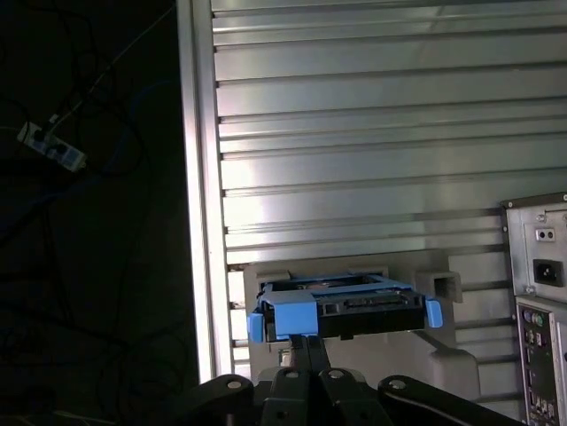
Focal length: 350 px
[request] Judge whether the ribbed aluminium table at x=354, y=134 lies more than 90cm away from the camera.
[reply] No
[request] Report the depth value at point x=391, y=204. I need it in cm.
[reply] 37.9cm
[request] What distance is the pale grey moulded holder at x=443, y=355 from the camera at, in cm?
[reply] 23.3cm
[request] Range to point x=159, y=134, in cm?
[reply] 121.9cm
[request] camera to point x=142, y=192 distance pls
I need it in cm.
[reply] 120.6cm
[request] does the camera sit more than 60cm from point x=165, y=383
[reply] Yes
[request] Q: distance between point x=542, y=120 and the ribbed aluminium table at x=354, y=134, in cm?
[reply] 21.2cm
